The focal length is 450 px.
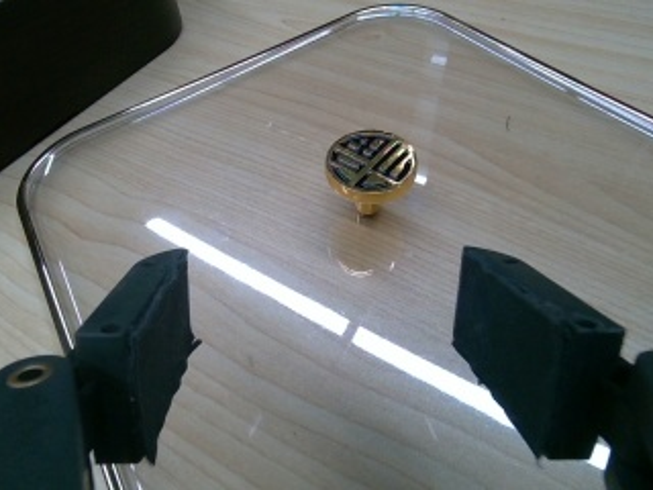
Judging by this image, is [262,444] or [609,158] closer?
[262,444]

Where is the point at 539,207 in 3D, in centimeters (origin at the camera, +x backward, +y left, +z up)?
(-18.5, -8.5, 1.5)

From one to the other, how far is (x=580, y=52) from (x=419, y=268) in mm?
169

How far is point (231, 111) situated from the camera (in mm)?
228

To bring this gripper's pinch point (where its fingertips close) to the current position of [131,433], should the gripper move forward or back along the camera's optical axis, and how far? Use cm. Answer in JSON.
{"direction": "back", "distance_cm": 4.9}

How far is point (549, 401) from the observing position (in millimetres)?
73

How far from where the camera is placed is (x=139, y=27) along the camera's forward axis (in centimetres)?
24.3

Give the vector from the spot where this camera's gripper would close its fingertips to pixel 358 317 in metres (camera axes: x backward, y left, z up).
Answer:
(-0.045, -0.013, -0.019)

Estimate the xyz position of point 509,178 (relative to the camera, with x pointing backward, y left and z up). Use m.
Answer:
(-0.195, -0.076, 0.028)

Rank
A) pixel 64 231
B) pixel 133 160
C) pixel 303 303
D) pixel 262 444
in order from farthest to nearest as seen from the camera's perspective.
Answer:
pixel 133 160 → pixel 64 231 → pixel 303 303 → pixel 262 444

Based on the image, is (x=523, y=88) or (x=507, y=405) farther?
(x=523, y=88)

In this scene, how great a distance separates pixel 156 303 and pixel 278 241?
106 mm

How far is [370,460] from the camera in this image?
13.1 centimetres

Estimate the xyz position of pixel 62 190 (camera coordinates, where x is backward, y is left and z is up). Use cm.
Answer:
(-19.8, 12.5, 2.6)

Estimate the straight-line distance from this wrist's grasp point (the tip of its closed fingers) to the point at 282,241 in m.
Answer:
0.067

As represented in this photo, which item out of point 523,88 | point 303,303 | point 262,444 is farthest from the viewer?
point 523,88

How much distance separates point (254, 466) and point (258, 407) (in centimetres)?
1.7

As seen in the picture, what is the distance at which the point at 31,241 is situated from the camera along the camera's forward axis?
0.584ft

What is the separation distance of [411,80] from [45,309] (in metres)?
0.203

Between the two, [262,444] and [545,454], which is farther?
[262,444]

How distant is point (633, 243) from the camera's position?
17.4 centimetres

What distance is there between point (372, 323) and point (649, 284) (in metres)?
0.097

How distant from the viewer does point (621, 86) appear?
0.229 m

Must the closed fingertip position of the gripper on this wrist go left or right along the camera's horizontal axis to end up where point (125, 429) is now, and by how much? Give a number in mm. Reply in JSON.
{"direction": "left", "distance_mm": 28}

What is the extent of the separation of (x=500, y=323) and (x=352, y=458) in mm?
71

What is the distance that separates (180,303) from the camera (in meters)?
0.085

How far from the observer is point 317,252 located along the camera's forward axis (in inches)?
6.87
